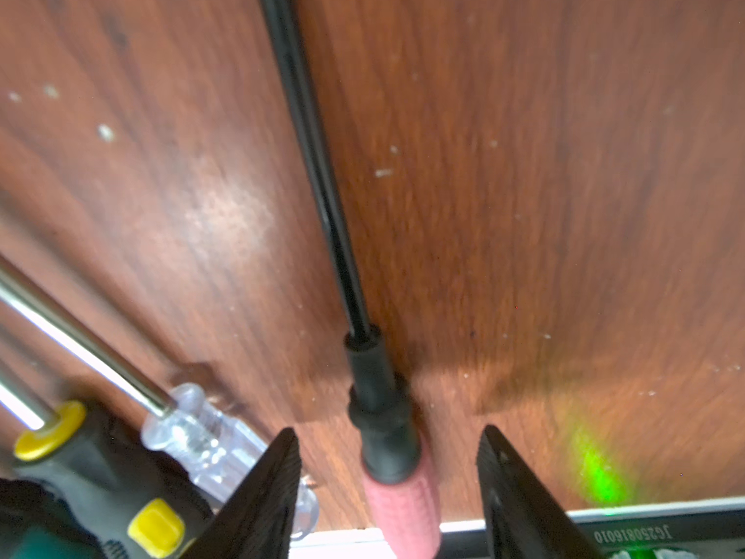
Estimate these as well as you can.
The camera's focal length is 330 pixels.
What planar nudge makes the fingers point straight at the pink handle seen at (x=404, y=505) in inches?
0.1 to the right / 0.4 down
